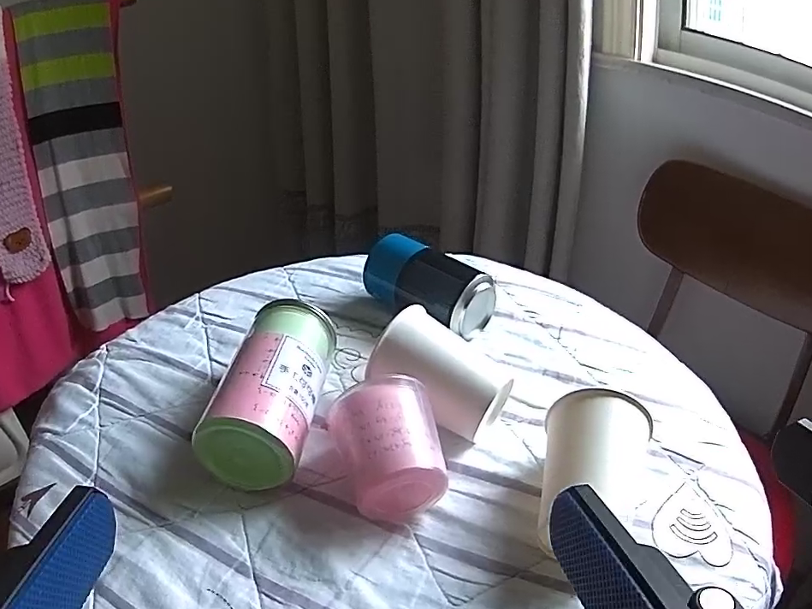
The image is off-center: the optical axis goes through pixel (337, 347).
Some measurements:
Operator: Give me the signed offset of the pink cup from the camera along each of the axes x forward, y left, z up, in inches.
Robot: (11.2, -1.4, -2.5)
